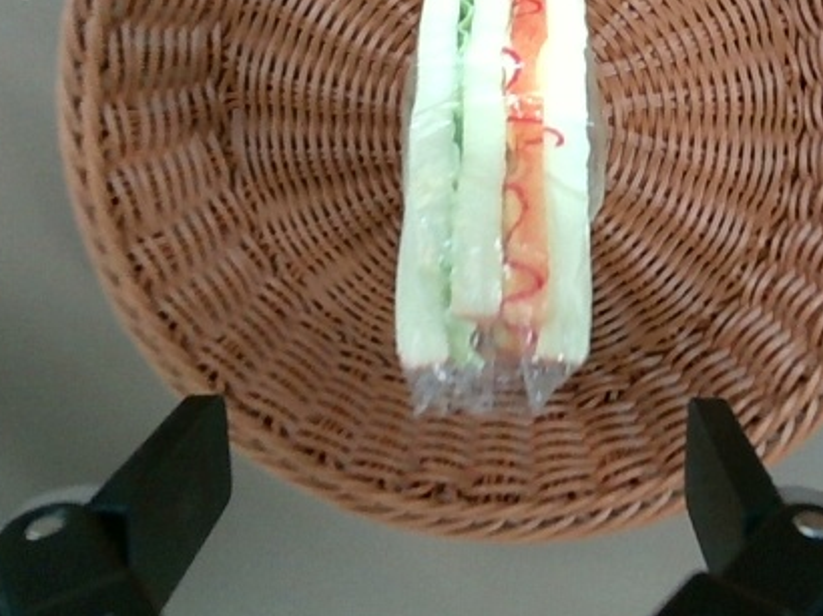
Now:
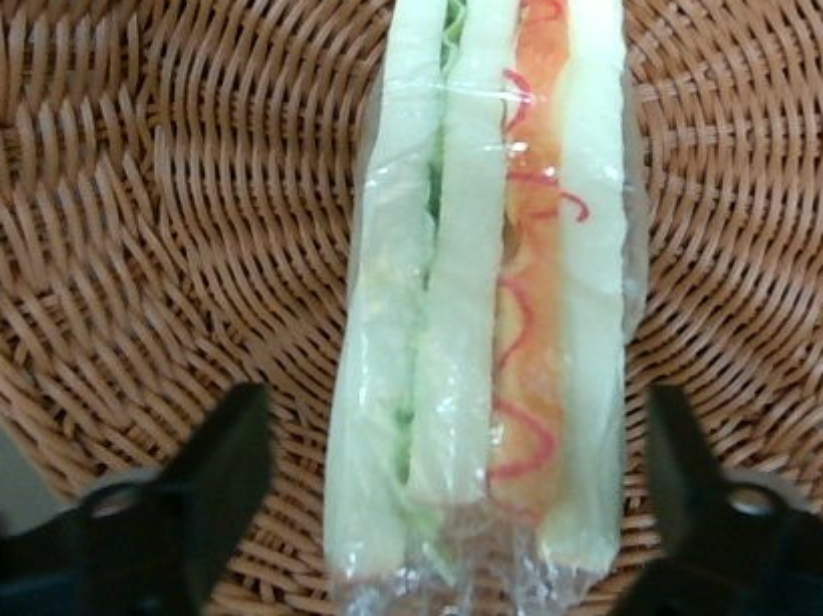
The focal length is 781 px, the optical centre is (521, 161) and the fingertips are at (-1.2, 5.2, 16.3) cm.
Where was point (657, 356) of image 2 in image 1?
[626, 275]
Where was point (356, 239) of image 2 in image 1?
[406, 162]
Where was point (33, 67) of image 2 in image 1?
[149, 63]
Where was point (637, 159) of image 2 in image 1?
[598, 107]
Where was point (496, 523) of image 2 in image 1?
[507, 340]
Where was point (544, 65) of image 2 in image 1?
[530, 43]
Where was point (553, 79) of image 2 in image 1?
[536, 52]
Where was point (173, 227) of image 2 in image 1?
[247, 188]
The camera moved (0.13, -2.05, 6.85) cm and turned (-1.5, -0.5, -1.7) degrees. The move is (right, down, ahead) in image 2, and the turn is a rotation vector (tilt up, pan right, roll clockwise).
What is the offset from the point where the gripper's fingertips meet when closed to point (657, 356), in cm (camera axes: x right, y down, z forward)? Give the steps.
Same point in image 1: (626, 275)
Lens distortion: small
Corrected for the turn = (626, 275) rotated by (1.5, 0.5, 1.7) degrees = (629, 257)
Parallax in y = 257 - 356 = -99 px
Pixels from centre = 257 - 161 = 96 px
Depth = (focal length * move down - pixels from centre * move ahead) / parallax = (781 * (-2.05) - 96 * 6.85) / (-99) = (-1601.05 - 657.6) / (-99) = -2258.65 / (-99) = 22.8 cm
Right of the camera = (x - centre x) * depth / focal length = (657 - 521) * 22.8 / 781 = 4.0 cm
Down from the camera = (y - centre y) * depth / focal length = (356 - 161) * 22.8 / 781 = 5.7 cm
Offset = (right, down, depth) - fingertips = (4.0, 5.7, 22.8) - (-1.2, 5.2, 16.3) = (5.2, 0.5, 6.5) cm
Between the fingers? no
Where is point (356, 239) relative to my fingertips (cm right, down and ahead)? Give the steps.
Same point in image 1: (406, 162)
Lens distortion: small
Corrected for the turn = (406, 162) rotated by (1.5, 0.5, 1.7) degrees = (413, 138)
Parallax in y = 138 - 239 = -101 px
Pixels from centre = 138 - 161 = -23 px
Depth = (focal length * move down - pixels from centre * move ahead) / parallax = (781 * (-2.05) - (-23) * 6.85) / (-101) = (-1601.05 - (-157.55)) / (-101) = -1443.5 / (-101) = 14.3 cm
Right of the camera = (x - centre x) * depth / focal length = (356 - 521) * 14.3 / 781 = -3.0 cm
Down from the camera = (y - centre y) * depth / focal length = (239 - 161) * 14.3 / 781 = 1.4 cm
Offset = (right, down, depth) - fingertips = (-3.0, 1.4, 14.3) - (-1.2, 5.2, 16.3) = (-1.8, -3.8, -2.0) cm
Between the fingers? no
